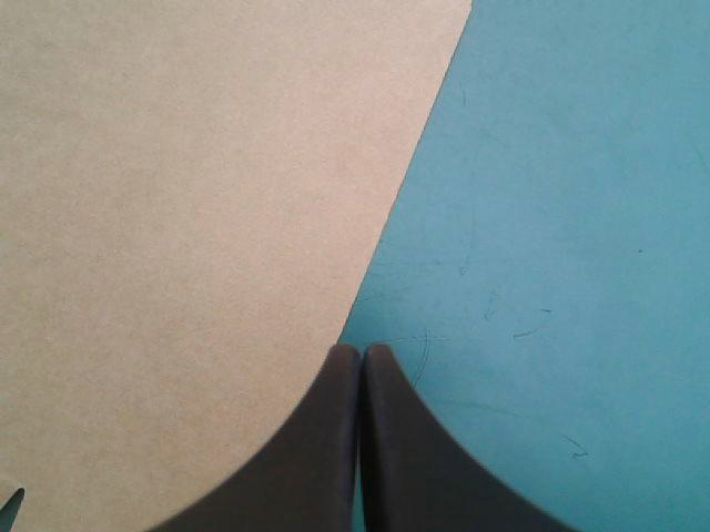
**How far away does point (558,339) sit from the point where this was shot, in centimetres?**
25.2 centimetres

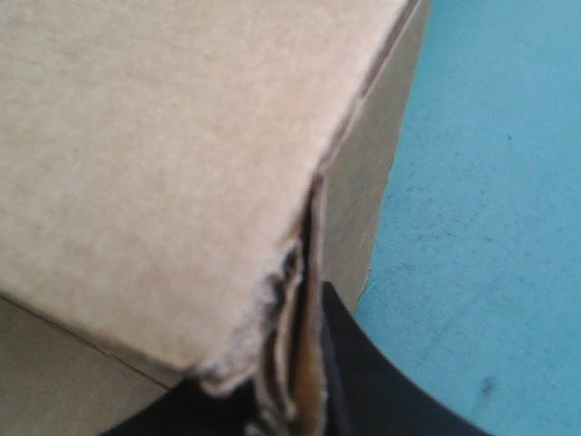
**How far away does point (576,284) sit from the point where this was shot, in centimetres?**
23.5 centimetres

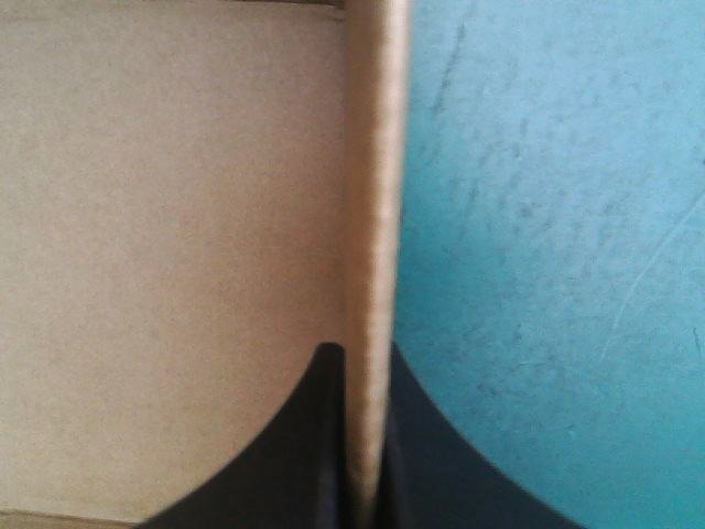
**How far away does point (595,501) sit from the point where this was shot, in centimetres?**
18.1 centimetres

